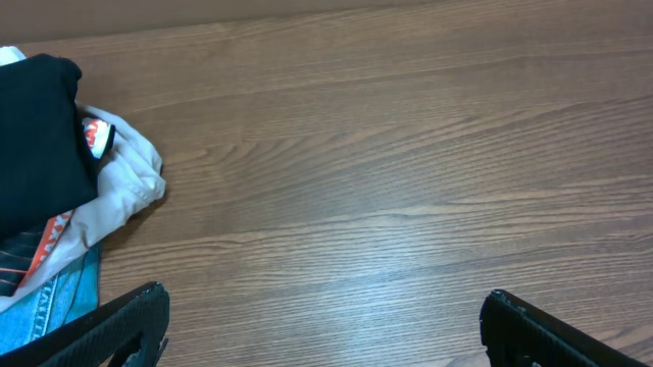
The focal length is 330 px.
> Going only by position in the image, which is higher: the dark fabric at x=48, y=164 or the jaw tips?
the dark fabric at x=48, y=164
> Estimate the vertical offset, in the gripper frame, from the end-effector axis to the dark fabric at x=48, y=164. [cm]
down by 3.0
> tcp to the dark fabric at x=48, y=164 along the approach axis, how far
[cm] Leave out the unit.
17.2
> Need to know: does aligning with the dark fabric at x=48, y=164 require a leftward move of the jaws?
yep
